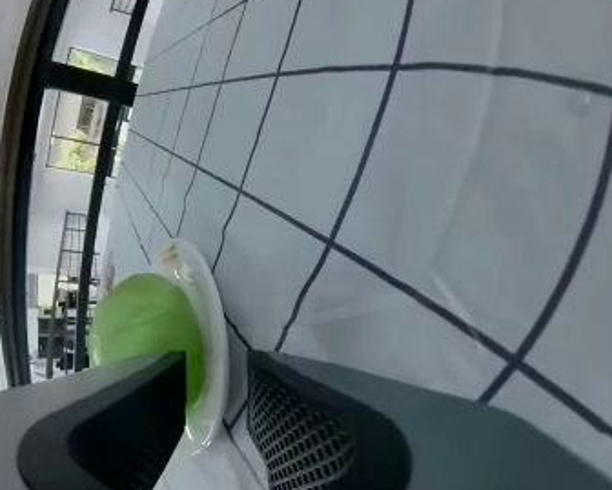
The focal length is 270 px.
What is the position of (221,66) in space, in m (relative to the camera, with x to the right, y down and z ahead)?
(-0.059, -0.141, 0.182)

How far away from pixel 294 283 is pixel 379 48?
4.08 inches

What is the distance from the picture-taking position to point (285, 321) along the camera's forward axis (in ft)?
0.425

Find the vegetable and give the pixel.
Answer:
[142,334]

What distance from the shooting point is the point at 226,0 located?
0.179 meters

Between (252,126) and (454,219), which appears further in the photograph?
(252,126)

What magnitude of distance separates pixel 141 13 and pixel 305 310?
2.301 feet

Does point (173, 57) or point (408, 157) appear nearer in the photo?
point (408, 157)

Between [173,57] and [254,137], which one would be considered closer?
[254,137]

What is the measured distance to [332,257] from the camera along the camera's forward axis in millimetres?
113

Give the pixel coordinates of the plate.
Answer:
(210, 323)

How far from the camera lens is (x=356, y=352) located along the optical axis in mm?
109

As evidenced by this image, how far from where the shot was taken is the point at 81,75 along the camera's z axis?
0.373 meters

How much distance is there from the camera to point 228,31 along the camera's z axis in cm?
17.5

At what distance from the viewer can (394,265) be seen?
98 mm

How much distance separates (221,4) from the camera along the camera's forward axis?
0.186m

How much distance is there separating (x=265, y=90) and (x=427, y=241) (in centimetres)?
12.0

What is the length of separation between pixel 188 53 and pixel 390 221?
0.929 ft

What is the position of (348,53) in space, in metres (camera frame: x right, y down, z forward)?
(0.023, -0.080, 0.105)
